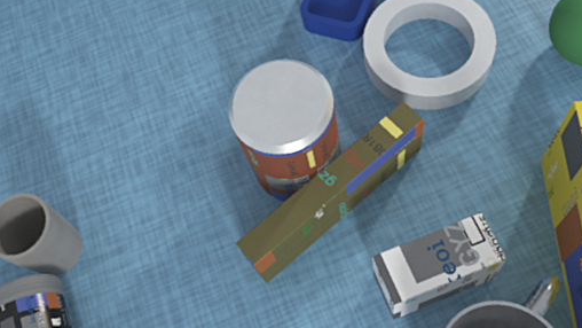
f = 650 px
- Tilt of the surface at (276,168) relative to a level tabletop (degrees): 90
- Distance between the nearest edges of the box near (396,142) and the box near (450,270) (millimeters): 50
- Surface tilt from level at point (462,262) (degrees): 0
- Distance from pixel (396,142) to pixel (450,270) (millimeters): 99
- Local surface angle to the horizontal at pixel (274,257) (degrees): 89
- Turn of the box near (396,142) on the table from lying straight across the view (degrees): 40
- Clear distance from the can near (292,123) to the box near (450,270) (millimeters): 75
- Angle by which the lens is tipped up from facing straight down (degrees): 24
